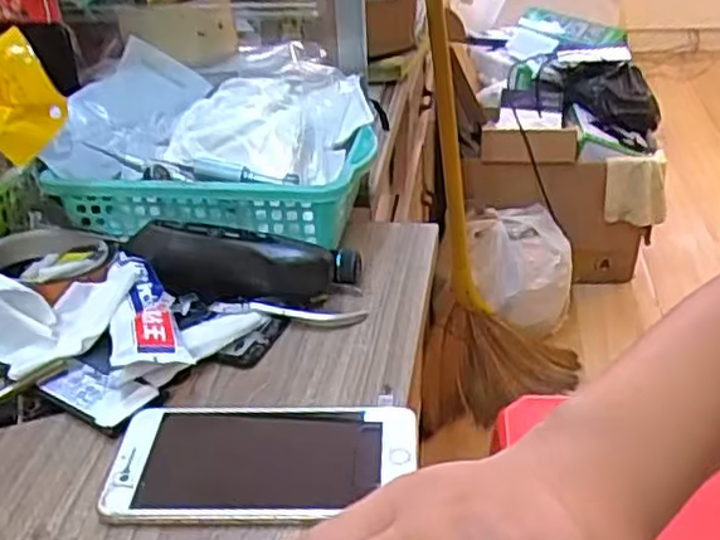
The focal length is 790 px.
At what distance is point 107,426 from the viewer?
17.10 inches

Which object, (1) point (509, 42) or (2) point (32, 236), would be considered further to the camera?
(1) point (509, 42)

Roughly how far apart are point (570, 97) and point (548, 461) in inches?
70.29

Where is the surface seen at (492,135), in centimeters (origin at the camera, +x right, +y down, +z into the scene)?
(28.6, -28.9, 171.7)

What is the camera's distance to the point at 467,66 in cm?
192.7

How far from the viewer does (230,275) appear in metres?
0.517

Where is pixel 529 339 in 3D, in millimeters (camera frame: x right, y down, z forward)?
(346, 142, 1608)

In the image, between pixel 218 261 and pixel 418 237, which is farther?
pixel 418 237

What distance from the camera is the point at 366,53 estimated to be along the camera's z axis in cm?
94.2

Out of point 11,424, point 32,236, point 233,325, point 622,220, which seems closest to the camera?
point 11,424

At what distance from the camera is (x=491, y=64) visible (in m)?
2.045

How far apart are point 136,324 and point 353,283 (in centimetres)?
14.9

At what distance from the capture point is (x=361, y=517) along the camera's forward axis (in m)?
0.236

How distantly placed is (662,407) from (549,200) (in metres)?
1.442

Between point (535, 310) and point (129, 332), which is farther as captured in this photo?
point (535, 310)

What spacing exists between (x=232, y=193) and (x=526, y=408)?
0.496 meters

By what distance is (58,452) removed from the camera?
42.8 cm

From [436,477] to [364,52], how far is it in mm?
763

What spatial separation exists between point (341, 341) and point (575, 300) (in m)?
1.417

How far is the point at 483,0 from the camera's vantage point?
227.9 centimetres

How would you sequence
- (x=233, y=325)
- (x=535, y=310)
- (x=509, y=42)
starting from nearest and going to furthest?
(x=233, y=325)
(x=535, y=310)
(x=509, y=42)

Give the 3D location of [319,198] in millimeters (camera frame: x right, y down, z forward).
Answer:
(-27, -47, 527)

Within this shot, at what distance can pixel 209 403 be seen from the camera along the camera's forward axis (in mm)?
446
